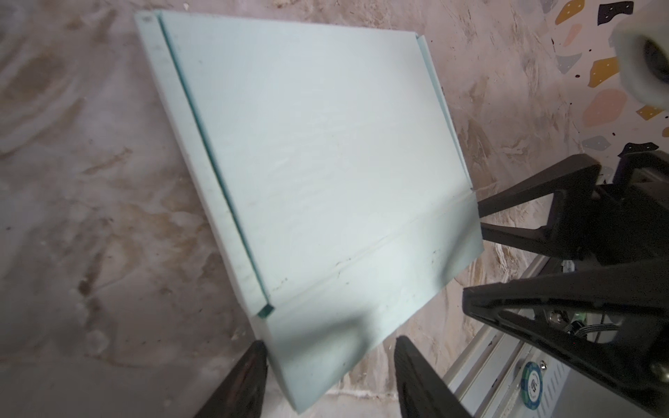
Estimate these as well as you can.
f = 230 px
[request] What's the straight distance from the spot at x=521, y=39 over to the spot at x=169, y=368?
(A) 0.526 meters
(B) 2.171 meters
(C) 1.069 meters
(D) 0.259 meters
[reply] A
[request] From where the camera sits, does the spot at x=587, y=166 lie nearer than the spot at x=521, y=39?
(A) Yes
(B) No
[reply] A
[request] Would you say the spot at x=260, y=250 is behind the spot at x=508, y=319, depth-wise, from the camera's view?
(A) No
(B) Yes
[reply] A
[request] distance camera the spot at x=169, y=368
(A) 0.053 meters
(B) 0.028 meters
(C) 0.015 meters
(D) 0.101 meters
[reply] D
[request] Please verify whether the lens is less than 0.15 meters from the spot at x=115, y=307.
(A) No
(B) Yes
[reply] B
